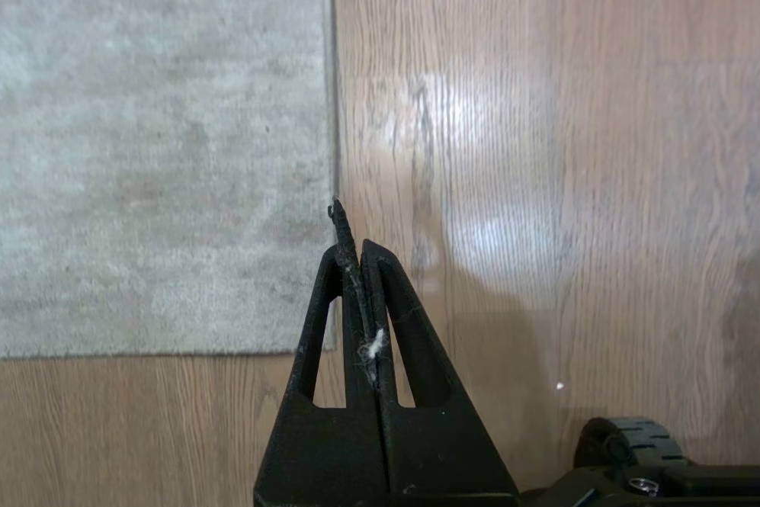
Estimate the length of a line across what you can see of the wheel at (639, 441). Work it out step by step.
True size ≈ 10.7 cm
Edge pixels: (578, 442), (674, 441)
Size in pixels = sqrt((674 - 578)^2 + (442 - 441)^2) = 96 px
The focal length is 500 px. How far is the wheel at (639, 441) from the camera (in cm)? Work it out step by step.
Depth = focal length * true size / size in pixels = 500 * 10.7 / 96 = 55.7 cm
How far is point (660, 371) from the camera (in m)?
0.618
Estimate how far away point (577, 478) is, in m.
0.435
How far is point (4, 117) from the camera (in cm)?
62.1
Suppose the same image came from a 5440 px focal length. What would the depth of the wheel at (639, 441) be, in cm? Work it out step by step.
Depth = focal length * true size / size in pixels = 5440 * 10.7 / 96 = 606.3 cm
